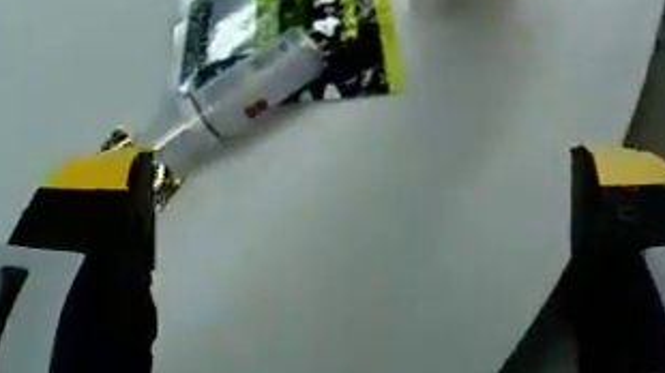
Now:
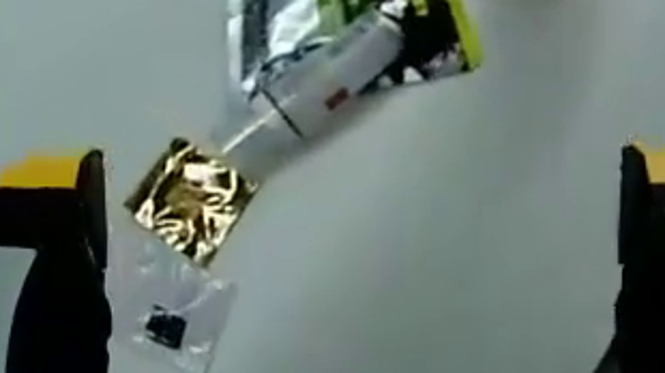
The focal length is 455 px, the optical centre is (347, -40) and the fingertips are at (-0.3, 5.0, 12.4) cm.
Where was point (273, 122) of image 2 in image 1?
[196, 127]
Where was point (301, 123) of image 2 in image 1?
[221, 129]
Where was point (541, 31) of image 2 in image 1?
[470, 60]
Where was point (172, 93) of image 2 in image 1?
[118, 91]
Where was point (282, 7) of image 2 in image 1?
[225, 16]
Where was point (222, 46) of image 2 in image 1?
[166, 48]
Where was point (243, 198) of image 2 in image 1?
[168, 191]
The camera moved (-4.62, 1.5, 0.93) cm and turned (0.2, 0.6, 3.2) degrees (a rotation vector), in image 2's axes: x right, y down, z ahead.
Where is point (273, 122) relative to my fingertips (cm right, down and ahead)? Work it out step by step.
Match in image 1: (196, 127)
Lens distortion: too large to triangulate
Depth ≈ 24.0 cm
Right of the camera ≈ -4.1 cm
Down from the camera ≈ 9.0 cm
Offset = (right, down, depth) - fingertips = (-4.1, 9.0, 24.0) - (-0.3, 5.0, 12.4) = (-3.8, 4.0, 11.6) cm
Between the fingers? no
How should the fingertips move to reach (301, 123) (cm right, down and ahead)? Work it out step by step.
Match in image 1: (221, 129)
Lens distortion: too large to triangulate
Depth ≈ 24.0 cm
Right of the camera ≈ -2.6 cm
Down from the camera ≈ 9.0 cm
Offset = (right, down, depth) - fingertips = (-2.6, 9.0, 24.0) - (-0.3, 5.0, 12.4) = (-2.3, 4.0, 11.6) cm
Between the fingers? no
